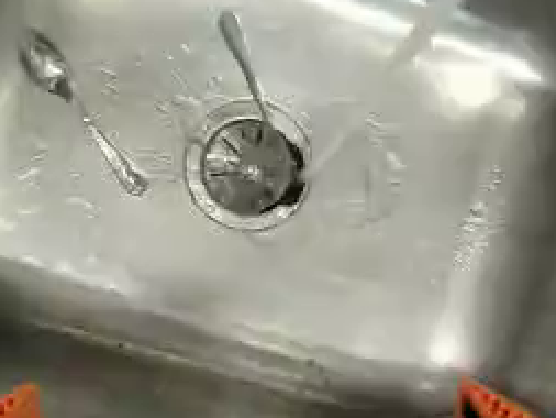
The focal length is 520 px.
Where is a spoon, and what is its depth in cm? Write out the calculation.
Pixel: (45, 67)
Opposite edges: (23, 40), (148, 185)
Span in the image = √((148 − 23)² + (185 − 40)²) = 191 px
Real span ≈ 14.7 cm
Depth = focal length × real span ÷ span in the image = 520 × 14.7 ÷ 191 = 40.0 cm
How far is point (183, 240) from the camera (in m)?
0.43
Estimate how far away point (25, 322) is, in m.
0.41
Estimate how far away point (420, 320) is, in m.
0.45
